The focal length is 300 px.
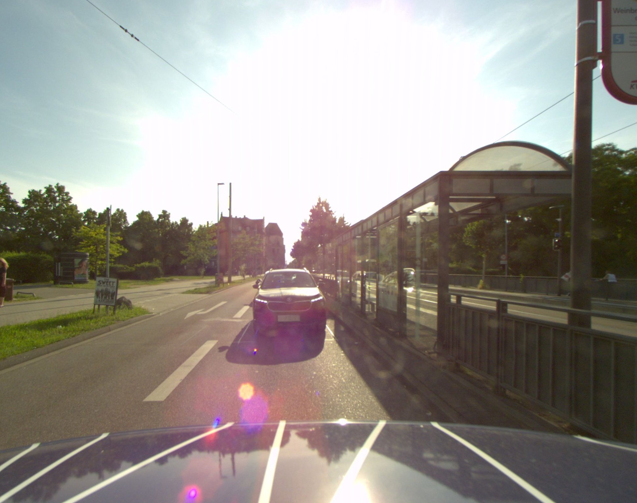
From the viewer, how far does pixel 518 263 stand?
107 feet

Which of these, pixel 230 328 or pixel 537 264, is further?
pixel 537 264

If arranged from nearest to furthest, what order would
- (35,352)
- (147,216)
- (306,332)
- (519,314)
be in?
(35,352) < (306,332) < (519,314) < (147,216)

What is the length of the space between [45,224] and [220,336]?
47172 millimetres

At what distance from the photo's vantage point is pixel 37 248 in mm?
35188

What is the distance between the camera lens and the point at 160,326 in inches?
326

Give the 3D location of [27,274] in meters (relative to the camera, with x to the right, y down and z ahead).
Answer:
(-25.19, 1.94, 22.42)

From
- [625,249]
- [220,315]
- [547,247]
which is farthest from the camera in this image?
[547,247]

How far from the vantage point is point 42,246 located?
34695 mm

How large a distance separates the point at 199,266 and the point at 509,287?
58955 mm

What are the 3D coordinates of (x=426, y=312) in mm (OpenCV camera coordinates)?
(3342, 1968, 9784)

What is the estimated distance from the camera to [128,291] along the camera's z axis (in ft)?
57.5

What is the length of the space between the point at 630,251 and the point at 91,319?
32996 millimetres

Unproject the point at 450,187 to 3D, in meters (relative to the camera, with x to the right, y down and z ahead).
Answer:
(1.73, -0.84, 4.31)

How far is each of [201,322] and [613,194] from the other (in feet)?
98.9

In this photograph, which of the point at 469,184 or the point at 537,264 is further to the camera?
the point at 537,264

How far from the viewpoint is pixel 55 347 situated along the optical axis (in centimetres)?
531

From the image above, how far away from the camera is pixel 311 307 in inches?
266

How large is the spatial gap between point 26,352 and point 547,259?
33.0 meters

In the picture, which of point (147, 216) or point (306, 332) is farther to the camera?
point (147, 216)

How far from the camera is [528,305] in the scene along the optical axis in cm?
1462

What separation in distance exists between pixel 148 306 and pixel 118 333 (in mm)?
5054

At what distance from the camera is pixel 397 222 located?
19.0 ft
